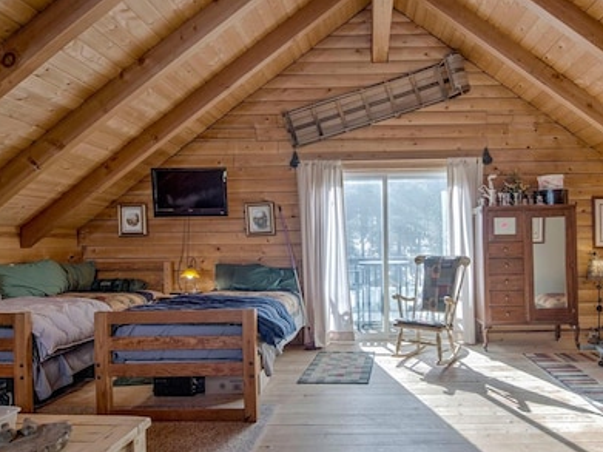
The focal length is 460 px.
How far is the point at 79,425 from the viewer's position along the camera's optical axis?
85.1 inches

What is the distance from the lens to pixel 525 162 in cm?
493

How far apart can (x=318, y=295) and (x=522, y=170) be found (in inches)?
105

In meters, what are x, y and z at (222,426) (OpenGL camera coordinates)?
(-0.49, -1.29, -3.05)

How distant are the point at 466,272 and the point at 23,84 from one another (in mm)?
4102

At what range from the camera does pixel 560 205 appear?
14.2 ft

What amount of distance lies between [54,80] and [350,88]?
2.88 meters

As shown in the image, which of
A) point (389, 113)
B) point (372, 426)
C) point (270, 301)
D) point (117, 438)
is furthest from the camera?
point (389, 113)

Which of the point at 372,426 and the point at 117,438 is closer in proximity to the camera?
the point at 117,438

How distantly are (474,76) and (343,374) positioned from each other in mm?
3513

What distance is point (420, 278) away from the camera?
16.5 feet

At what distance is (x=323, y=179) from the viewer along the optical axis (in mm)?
5180

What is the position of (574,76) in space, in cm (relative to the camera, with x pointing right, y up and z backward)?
(240, 131, -382)

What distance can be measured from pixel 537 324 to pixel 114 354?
3816 millimetres

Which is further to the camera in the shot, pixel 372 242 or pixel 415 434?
pixel 372 242

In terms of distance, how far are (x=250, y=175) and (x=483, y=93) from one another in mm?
2780

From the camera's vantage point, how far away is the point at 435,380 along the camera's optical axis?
3.71 m

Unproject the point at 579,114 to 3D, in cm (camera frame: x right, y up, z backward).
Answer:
(257, 103, -401)

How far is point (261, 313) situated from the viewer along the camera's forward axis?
11.8 ft

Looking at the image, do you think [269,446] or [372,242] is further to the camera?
[372,242]

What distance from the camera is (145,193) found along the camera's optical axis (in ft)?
18.5

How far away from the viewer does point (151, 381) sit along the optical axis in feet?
12.4

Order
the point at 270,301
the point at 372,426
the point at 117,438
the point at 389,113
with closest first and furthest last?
1. the point at 117,438
2. the point at 372,426
3. the point at 270,301
4. the point at 389,113
